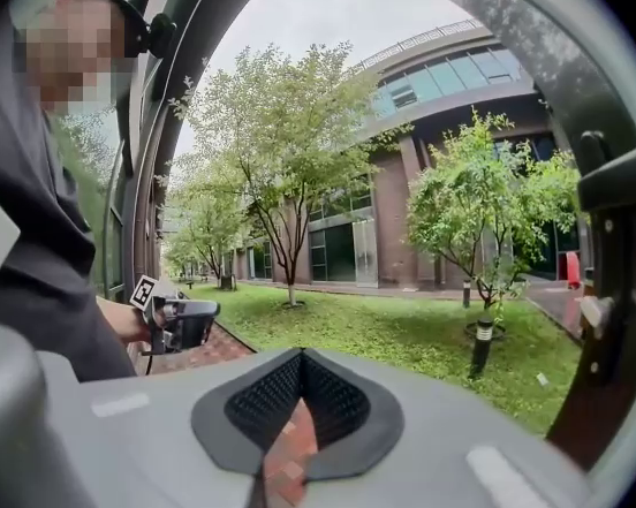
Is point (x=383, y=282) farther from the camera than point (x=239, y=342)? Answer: Yes
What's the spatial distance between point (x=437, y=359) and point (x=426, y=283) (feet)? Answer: Roughly 13.5 ft
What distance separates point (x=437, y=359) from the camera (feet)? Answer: Roughly 4.8 ft
